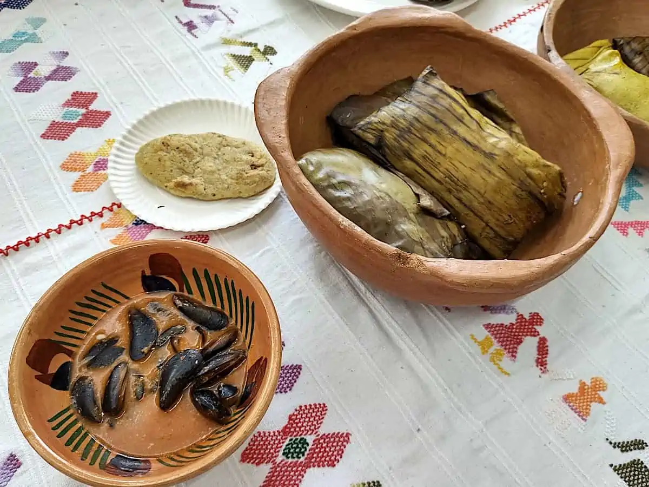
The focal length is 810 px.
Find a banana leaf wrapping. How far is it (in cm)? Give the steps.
Pixel: (464, 162)
Endpoints: (386, 106), (542, 221)
Apparent span = sqrt((542 - 386)**2 + (221 - 106)**2) = 194 px
Real span ~ 16.4 cm
Distance = focal length * real span / apparent span = 810 * 16.4 / 194 = 68.5 cm
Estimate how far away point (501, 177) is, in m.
0.68
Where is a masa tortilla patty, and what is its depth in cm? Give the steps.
Pixel: (206, 166)
Endpoints: (135, 158), (273, 172)
Apparent span = sqrt((273 - 135)**2 + (172 - 158)**2) = 139 px
Real span ~ 12.8 cm
Distance = focal length * real span / apparent span = 810 * 12.8 / 139 = 74.6 cm
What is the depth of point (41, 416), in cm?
57.2
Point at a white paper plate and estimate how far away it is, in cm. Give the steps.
Pixel: (167, 202)
Endpoints: (110, 182), (265, 149)
Apparent span = sqrt((265 - 110)**2 + (182 - 149)**2) = 158 px
Real span ~ 14.5 cm
Distance = focal length * real span / apparent span = 810 * 14.5 / 158 = 74.3 cm
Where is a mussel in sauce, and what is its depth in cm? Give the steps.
Pixel: (178, 376)
Endpoints: (160, 408), (193, 348)
Apparent span = sqrt((193 - 160)**2 + (408 - 348)**2) = 68 px
Real span ~ 5.0 cm
Distance = focal length * real span / apparent span = 810 * 5.0 / 68 = 59.6 cm
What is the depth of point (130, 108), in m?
0.81
